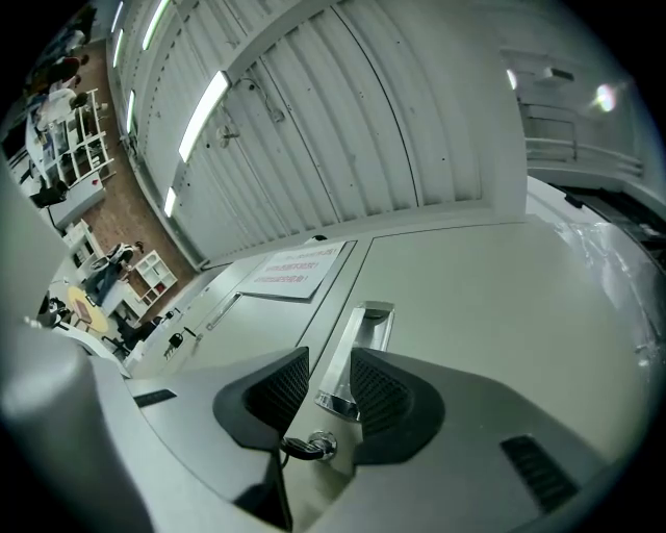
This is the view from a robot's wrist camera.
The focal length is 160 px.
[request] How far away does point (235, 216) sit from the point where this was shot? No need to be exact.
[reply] Close to 2.10 m.
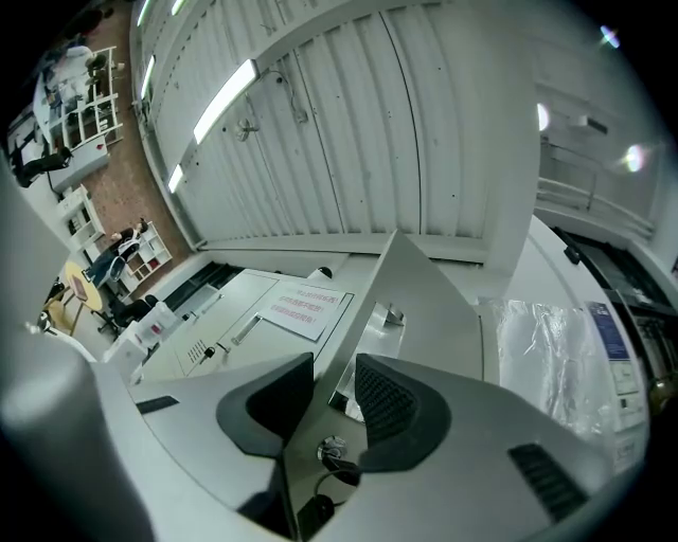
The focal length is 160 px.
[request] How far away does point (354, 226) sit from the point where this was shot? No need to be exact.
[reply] Close to 1.51 m.
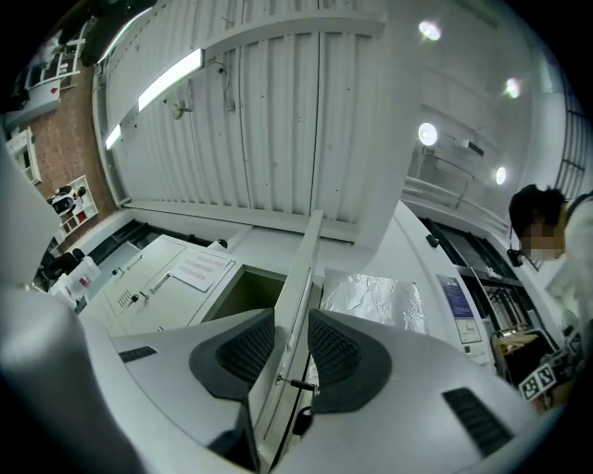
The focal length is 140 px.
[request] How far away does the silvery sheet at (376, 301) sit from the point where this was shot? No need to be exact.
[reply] Close to 0.45 m.
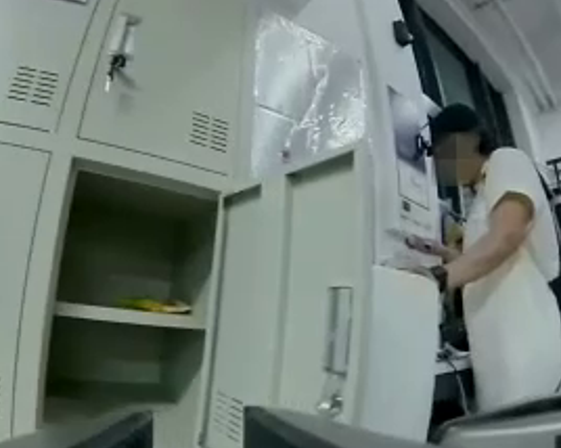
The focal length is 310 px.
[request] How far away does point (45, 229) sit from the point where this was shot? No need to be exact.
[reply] Close to 0.34 m.
